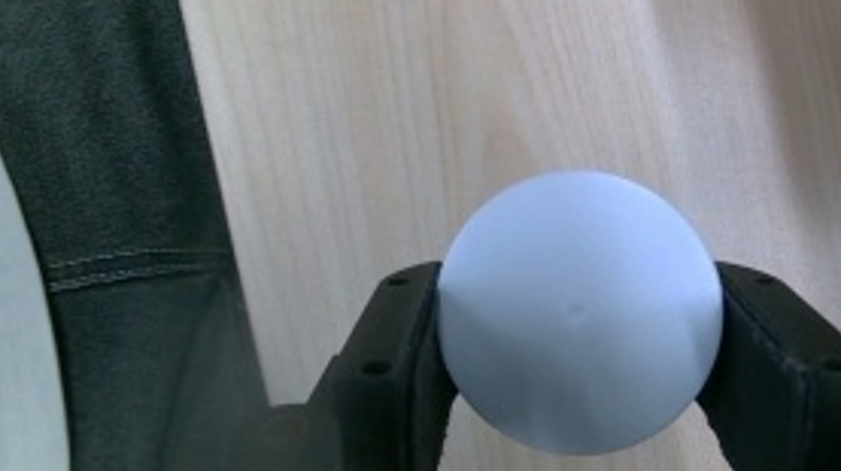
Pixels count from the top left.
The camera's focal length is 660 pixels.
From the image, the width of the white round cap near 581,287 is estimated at 0.036 m.
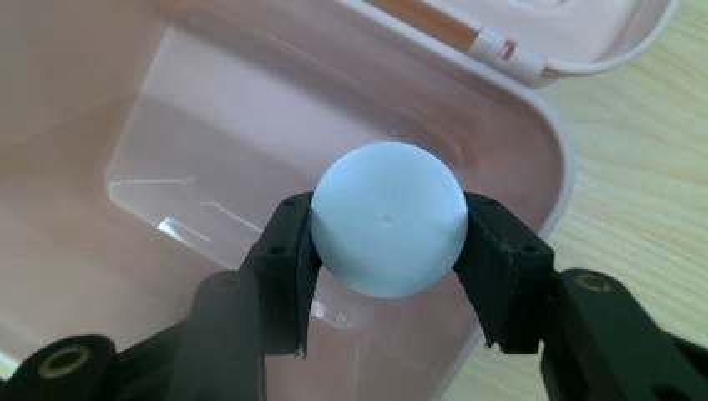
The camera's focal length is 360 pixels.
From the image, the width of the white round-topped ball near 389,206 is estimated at 0.037 m.
